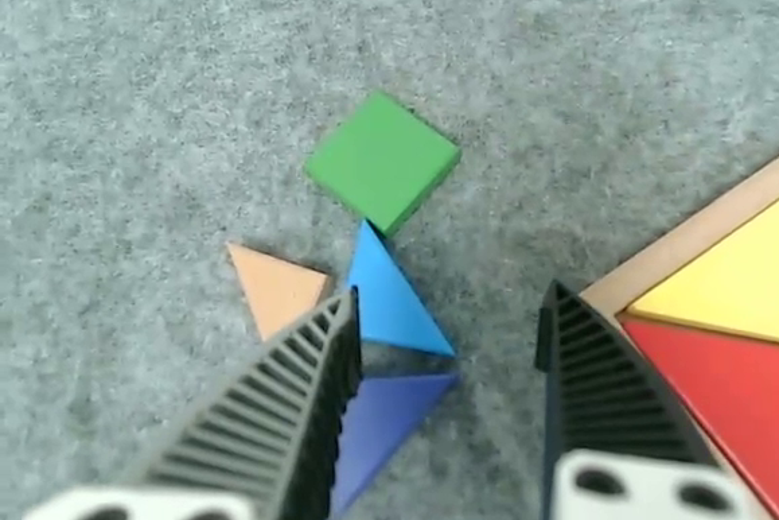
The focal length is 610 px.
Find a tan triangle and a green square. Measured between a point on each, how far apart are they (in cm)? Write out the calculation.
Tan triangle: at (276, 282), depth: about 16.3 cm
Green square: at (384, 160), depth: about 17.1 cm
Gap across the image: about 4.3 cm
Depth gap = 17.1 - 16.3 = 0.8 cm
Straight-line distance = sqrt(gap across the image^2 + depth gap^2) = sqrt(4.3^2 + 0.8^2) = 4.4 cm
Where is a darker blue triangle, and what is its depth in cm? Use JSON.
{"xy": [384, 416], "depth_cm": 14.7}
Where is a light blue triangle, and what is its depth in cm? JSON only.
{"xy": [390, 302], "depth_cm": 15.8}
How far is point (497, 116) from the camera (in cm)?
18.2
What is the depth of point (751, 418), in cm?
14.1
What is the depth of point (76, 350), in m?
0.171
